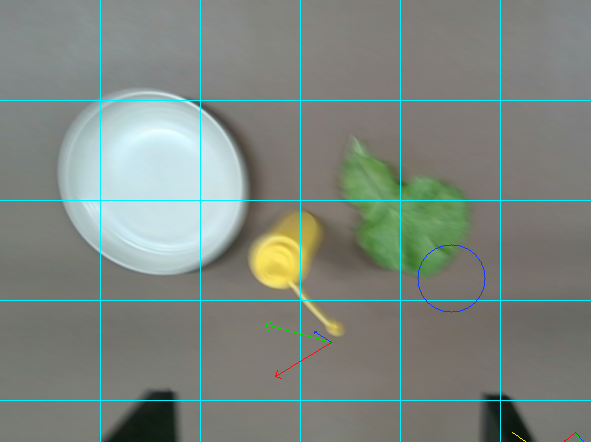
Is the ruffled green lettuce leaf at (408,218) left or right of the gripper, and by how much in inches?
right 2.3 in
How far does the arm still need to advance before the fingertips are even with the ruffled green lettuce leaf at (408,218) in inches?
approx. 16.2 in
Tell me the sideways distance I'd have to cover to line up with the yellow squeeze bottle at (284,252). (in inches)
left 2.3 in
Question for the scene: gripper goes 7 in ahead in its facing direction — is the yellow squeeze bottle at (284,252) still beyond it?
yes
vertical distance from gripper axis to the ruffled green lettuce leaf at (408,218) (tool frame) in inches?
up 0.4 in
